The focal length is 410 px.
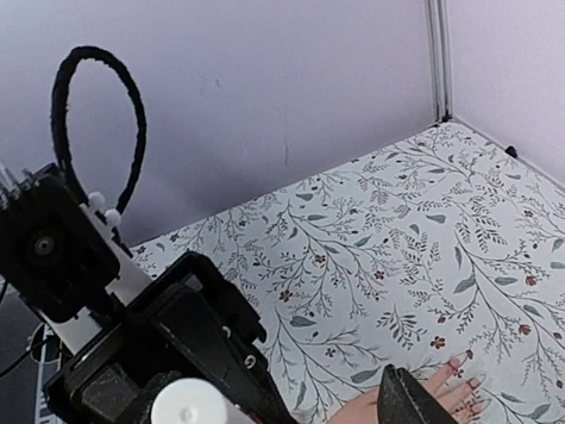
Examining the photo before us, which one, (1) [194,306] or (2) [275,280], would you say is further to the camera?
(2) [275,280]

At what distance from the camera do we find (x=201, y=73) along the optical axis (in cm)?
62.4

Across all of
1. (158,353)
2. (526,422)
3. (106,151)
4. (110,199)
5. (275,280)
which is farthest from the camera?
(110,199)

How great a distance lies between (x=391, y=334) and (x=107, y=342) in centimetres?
36.7

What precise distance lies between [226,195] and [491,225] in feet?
1.55

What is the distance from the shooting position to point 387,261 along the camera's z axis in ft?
1.76

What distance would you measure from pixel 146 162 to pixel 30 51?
278 millimetres

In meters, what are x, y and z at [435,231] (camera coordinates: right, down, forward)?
(0.219, 0.030, 0.552)

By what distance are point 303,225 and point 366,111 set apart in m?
0.29

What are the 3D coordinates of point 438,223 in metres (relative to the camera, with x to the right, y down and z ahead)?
(0.227, 0.018, 0.562)

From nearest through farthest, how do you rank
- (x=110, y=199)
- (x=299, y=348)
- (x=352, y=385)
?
(x=352, y=385) → (x=299, y=348) → (x=110, y=199)

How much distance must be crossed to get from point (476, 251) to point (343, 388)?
0.26m

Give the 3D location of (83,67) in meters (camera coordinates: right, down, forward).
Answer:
(-0.311, -0.222, 0.553)

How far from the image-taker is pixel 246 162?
0.74m

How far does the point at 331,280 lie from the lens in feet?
1.75

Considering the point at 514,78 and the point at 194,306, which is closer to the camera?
the point at 194,306

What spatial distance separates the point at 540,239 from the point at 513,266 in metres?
0.07

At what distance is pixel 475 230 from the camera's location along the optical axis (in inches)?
20.99

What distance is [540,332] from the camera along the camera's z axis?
0.39 metres

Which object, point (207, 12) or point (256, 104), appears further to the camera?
point (256, 104)

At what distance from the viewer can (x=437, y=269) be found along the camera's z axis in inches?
19.73

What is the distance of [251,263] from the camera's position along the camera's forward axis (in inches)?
23.43

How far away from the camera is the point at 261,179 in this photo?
2.529 ft
